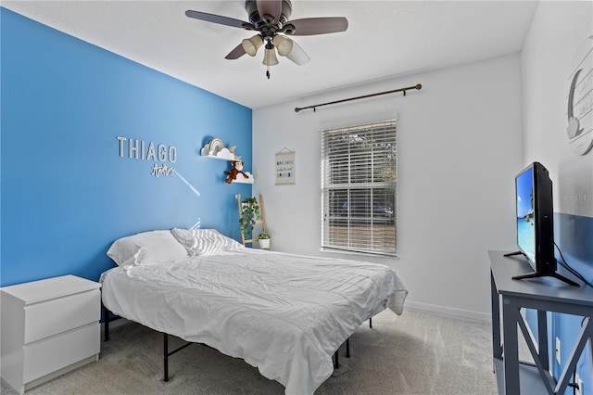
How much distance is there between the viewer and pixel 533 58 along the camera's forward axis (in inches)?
96.0

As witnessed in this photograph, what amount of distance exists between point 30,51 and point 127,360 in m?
2.66

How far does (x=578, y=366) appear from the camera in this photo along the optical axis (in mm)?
1441

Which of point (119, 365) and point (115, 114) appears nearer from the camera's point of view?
point (119, 365)

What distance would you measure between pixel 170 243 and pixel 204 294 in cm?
136

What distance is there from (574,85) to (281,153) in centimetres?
346

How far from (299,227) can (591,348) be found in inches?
133

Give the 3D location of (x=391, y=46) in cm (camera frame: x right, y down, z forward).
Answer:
(93, -148, 287)

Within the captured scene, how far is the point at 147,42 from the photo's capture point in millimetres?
2783

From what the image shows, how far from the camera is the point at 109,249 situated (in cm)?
289

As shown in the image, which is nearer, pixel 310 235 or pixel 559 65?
pixel 559 65

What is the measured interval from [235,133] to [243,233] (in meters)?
1.55

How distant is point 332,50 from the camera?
2.94 metres

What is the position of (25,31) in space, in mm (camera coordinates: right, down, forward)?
(-2230, -1368, 2398)

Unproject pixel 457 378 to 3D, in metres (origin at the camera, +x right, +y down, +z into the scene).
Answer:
(1.13, 1.28, 2.05)

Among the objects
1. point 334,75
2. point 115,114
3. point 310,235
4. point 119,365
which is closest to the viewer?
point 119,365

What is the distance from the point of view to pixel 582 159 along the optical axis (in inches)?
56.1

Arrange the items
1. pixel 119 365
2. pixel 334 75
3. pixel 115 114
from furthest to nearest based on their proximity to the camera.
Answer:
pixel 334 75 → pixel 115 114 → pixel 119 365

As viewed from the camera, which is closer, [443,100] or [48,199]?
[48,199]

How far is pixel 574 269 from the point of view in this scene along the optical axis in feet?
4.88

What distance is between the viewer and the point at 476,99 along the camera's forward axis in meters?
3.15

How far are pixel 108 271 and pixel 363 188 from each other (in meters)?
2.97

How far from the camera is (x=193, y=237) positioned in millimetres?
3404
